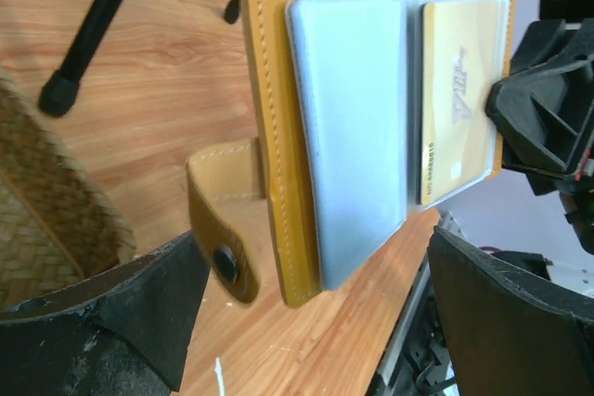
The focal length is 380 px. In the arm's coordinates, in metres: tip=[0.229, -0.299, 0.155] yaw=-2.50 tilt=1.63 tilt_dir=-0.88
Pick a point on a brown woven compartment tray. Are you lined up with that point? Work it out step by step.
Brown woven compartment tray: pixel (40, 233)
Going straight down, the gripper lands at: (320, 235)
Error right in the image ≈ -0.080 m
Error up in the image ≈ 0.032 m
Image right, in the arm's axes = (cos(yaw), sin(yaw)) = (cos(-2.50), sin(-2.50)) = (-0.801, -0.598)
Image up, in the arm's axes = (-sin(yaw), cos(yaw)) = (0.598, -0.801)
Move = error right × image right + error up × image up = -0.080 × (-0.801, -0.598) + 0.032 × (0.598, -0.801) = (0.083, 0.022) m
New position = tip + move = (0.229, -0.299) + (0.083, 0.022) = (0.312, -0.277) m
Length of the move = √(0.083² + 0.022²) = 0.086 m
Lined up (within 0.02 m)? 0.086 ≥ 0.02, so no
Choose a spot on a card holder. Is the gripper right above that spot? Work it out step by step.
Card holder: pixel (251, 198)
Going straight down, the gripper lands at: (320, 235)
Error right in the image ≈ -0.042 m
Error up in the image ≈ -0.018 m, after correcting for the viewing angle (in raw pixels, the point is above the landing spot)
Image right, in the arm's axes = (cos(yaw), sin(yaw)) = (cos(-2.50), sin(-2.50)) = (-0.801, -0.598)
Image up, in the arm's axes = (-sin(yaw), cos(yaw)) = (0.598, -0.801)
Move = error right × image right + error up × image up = -0.042 × (-0.801, -0.598) + (-0.018) × (0.598, -0.801) = (0.023, 0.040) m
New position = tip + move = (0.229, -0.299) + (0.023, 0.040) = (0.252, -0.259) m
Length of the move = √(0.023² + 0.040²) = 0.046 m
Lined up (within 0.02 m)? 0.046 ≥ 0.02, so no
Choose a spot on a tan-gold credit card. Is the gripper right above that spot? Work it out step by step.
Tan-gold credit card: pixel (464, 23)
Going straight down, the gripper lands at: (320, 235)
Error right in the image ≈ 0.003 m
Error up in the image ≈ 0.068 m
Image right, in the arm's axes = (cos(yaw), sin(yaw)) = (cos(-2.50), sin(-2.50)) = (-0.801, -0.598)
Image up, in the arm's axes = (-sin(yaw), cos(yaw)) = (0.598, -0.801)
Move = error right × image right + error up × image up = 0.003 × (-0.801, -0.598) + 0.068 × (0.598, -0.801) = (0.038, -0.056) m
New position = tip + move = (0.229, -0.299) + (0.038, -0.056) = (0.267, -0.355) m
Length of the move = √(0.038² + (-0.056)²) = 0.068 m
Lined up (within 0.02 m)? 0.068 ≥ 0.02, so no
